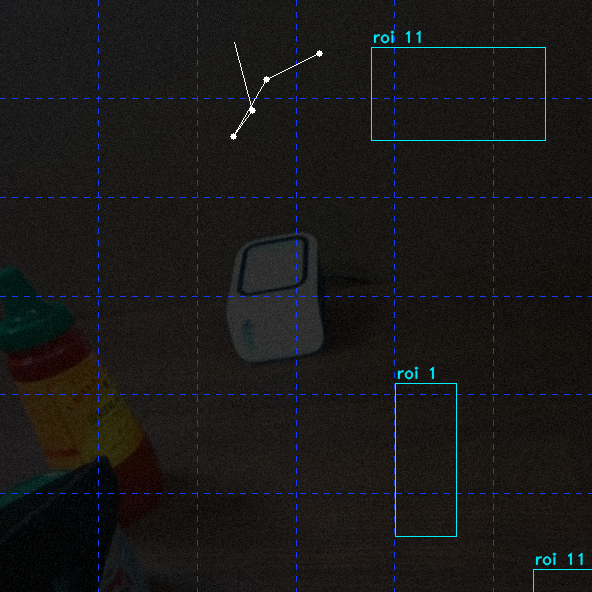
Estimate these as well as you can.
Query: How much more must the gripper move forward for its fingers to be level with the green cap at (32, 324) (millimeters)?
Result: 192 mm.
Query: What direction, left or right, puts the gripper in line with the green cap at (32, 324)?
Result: Left.
